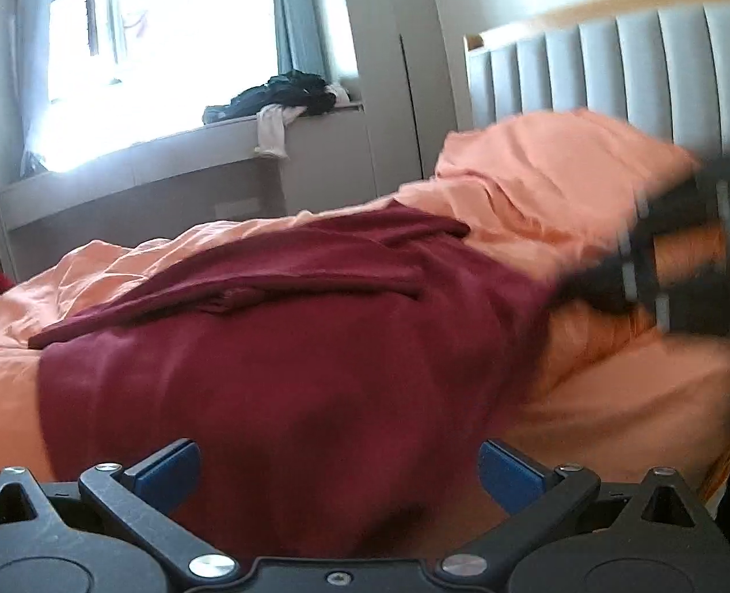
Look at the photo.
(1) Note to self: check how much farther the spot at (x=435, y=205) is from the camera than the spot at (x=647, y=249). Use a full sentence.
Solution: How much farther the spot at (x=435, y=205) is than the spot at (x=647, y=249) from the camera: 42.0cm.
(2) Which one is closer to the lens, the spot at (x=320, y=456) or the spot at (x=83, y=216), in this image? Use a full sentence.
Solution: Of the spot at (x=320, y=456) and the spot at (x=83, y=216), the camera is closer to the spot at (x=320, y=456).
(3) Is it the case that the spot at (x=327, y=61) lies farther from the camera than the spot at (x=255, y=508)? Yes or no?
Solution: Yes.
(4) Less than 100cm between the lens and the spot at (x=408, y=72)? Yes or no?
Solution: No.
